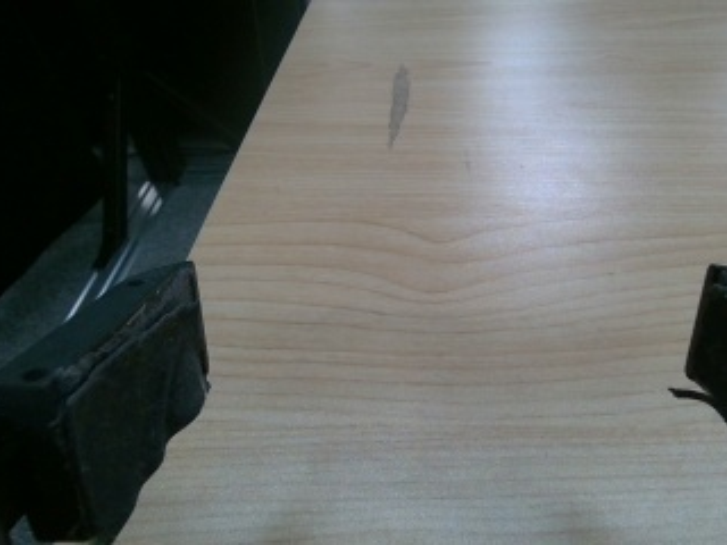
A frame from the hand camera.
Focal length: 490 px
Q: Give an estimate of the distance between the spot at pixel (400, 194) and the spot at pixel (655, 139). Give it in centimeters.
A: 12.4 centimeters
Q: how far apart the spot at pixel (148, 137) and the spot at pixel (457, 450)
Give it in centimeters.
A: 132.0 centimeters
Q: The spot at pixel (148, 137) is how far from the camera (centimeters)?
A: 125.9 centimeters
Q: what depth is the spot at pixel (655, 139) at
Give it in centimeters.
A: 21.9 centimeters
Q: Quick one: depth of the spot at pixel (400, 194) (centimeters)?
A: 20.2 centimeters
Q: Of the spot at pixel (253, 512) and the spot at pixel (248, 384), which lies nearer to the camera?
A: the spot at pixel (253, 512)
